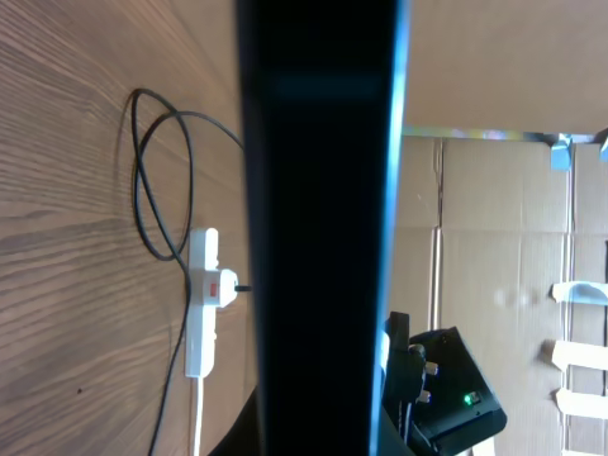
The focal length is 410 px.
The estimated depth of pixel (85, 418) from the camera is 34.1 cm.
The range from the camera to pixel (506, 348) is 92.5 cm.
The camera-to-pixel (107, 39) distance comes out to 35.5 cm.
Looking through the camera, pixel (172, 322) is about 51.9 cm away.
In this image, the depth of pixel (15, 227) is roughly 26.2 cm.
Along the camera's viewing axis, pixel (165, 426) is 50.3 cm out.
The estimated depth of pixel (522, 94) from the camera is 68.9 cm.
